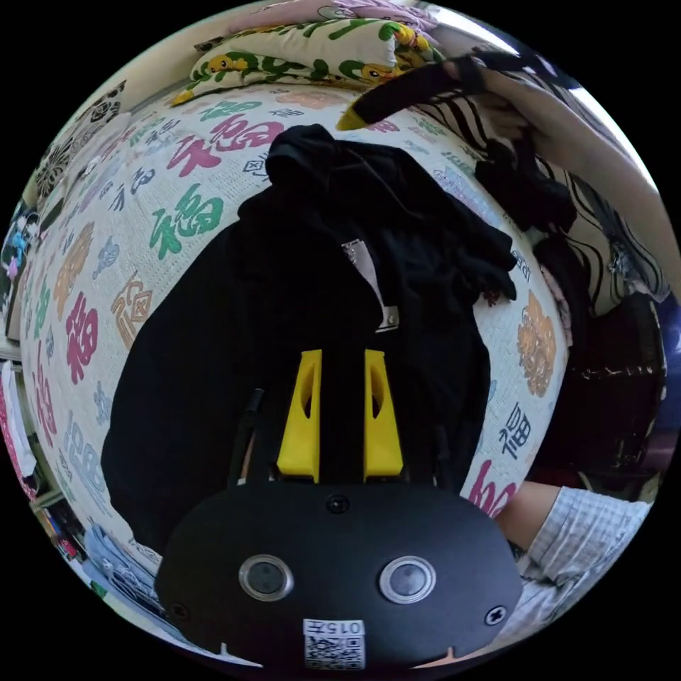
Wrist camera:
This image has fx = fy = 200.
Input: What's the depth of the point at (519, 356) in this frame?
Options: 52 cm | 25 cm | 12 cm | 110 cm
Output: 25 cm
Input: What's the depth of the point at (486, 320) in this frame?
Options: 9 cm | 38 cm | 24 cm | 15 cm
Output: 24 cm
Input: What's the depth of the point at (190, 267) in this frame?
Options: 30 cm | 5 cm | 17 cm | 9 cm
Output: 17 cm
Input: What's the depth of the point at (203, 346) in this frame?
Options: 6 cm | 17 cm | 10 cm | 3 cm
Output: 17 cm
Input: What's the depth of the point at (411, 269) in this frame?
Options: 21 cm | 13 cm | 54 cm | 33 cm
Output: 21 cm
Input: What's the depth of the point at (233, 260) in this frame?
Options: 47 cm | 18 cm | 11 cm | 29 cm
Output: 18 cm
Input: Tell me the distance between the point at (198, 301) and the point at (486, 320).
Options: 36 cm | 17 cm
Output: 36 cm
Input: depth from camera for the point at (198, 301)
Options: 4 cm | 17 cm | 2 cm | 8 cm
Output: 17 cm
